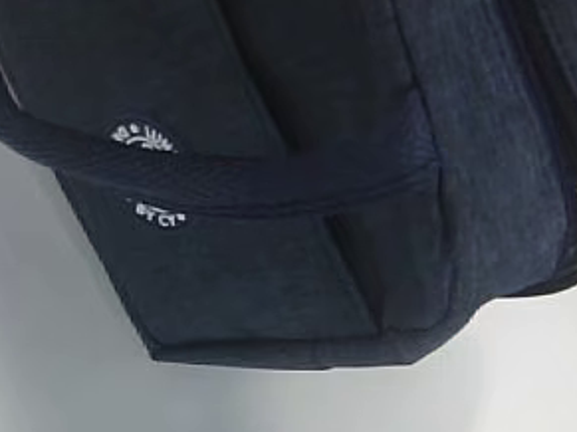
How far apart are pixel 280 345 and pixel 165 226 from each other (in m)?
0.051

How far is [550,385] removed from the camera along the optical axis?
1.542ft

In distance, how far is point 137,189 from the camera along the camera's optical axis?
0.228 meters

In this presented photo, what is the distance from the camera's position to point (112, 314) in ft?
1.187

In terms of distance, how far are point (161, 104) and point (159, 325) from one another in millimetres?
103

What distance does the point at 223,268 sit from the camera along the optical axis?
282 mm

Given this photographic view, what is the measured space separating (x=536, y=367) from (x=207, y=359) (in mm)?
207

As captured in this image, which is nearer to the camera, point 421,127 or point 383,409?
point 421,127

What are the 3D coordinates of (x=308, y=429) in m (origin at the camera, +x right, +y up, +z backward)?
(0.008, -0.088, -0.401)

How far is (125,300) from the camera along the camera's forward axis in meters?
0.356

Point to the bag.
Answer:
(322, 76)

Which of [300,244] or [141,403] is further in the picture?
[141,403]

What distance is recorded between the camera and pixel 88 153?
9.12 inches

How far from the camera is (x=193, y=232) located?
0.933 ft

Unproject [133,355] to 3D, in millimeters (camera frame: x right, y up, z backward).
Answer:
(-56, -52, -365)

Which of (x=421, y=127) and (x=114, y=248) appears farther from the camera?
(x=114, y=248)

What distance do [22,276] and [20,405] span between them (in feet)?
0.145

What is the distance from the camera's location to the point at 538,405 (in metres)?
0.466
